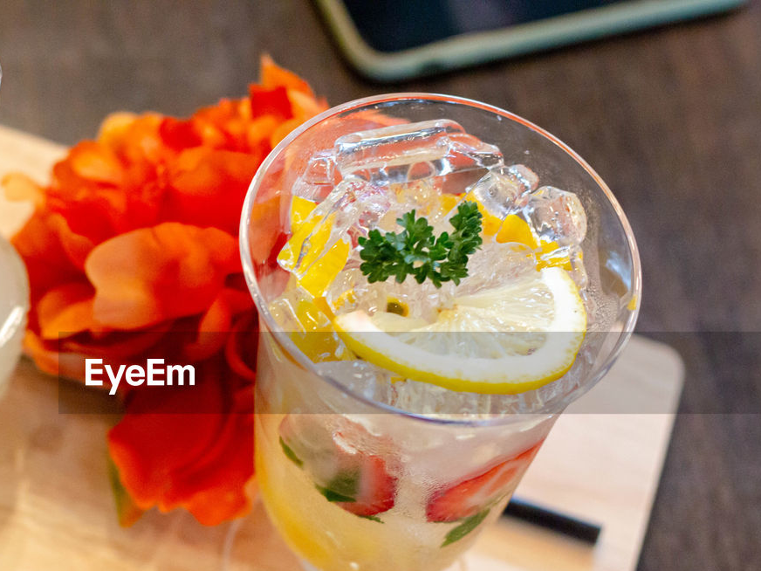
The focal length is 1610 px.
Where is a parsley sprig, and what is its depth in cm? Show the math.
Pixel: (422, 248)
Edges: (361, 264), (481, 235)
Span in the image = sqrt((481 - 361)^2 + (264 - 235)^2) = 123 px
True span ≈ 2.7 cm
Distance = focal length * true span / span in the image = 1610 * 2.7 / 123 = 35.3 cm
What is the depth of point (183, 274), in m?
0.420
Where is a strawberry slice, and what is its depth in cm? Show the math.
Pixel: (480, 489)
Edges: (428, 519), (544, 442)
Span in the image = sqrt((544 - 428)^2 + (519 - 442)^2) = 139 px
True span ≈ 3.2 cm
Distance = focal length * true span / span in the image = 1610 * 3.2 / 139 = 37.1 cm
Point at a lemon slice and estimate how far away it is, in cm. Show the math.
Pixel: (481, 337)
Edges: (352, 350), (586, 326)
Span in the image = sqrt((586 - 352)^2 + (350 - 326)^2) = 235 px
True span ≈ 5.2 cm
Distance = focal length * true span / span in the image = 1610 * 5.2 / 235 = 35.6 cm
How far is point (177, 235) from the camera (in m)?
0.417
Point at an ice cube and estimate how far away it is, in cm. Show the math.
Pixel: (413, 152)
Edges: (334, 154), (497, 150)
Span in the image = sqrt((497 - 334)^2 + (154 - 150)^2) = 163 px
True span ≈ 4.0 cm
Distance = focal length * true span / span in the image = 1610 * 4.0 / 163 = 39.5 cm
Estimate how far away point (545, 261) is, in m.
0.383
